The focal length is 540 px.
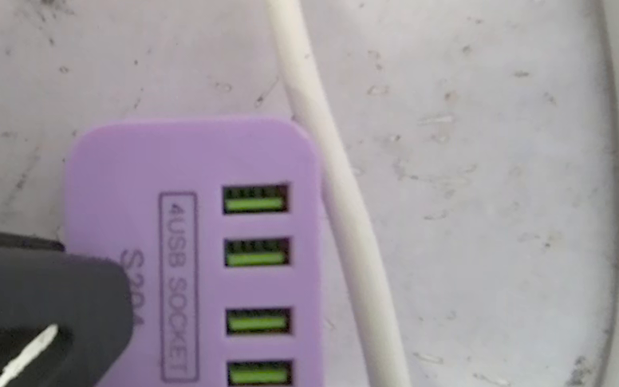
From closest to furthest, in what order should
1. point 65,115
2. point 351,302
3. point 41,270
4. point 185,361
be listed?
point 41,270 < point 185,361 < point 65,115 < point 351,302

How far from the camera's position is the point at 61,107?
120 mm

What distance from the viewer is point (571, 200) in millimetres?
156

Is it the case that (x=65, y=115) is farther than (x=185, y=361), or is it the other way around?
(x=65, y=115)

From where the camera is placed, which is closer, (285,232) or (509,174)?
(285,232)

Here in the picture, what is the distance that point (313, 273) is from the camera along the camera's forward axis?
4.14 inches

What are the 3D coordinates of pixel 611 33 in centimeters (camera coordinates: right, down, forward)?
(6.6, -3.5, 15.5)

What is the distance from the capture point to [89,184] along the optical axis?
0.308 feet

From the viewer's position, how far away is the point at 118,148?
3.75 inches

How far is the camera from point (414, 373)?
0.15 metres

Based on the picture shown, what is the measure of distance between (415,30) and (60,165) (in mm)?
91

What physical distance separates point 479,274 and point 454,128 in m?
0.03

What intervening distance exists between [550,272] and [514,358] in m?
0.02

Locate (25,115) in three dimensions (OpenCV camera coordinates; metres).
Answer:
(-0.068, -0.018, 0.117)

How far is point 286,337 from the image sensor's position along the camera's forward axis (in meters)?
0.10

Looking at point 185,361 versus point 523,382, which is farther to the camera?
point 523,382

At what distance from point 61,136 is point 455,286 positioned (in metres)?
0.10

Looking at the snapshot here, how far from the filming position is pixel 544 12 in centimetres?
15.2

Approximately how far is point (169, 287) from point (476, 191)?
0.08m

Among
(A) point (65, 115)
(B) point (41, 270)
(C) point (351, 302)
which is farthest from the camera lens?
(C) point (351, 302)

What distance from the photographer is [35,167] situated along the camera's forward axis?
4.66 inches

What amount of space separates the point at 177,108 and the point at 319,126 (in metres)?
0.03

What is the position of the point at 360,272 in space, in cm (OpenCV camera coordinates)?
(1.0, 1.8, 14.1)
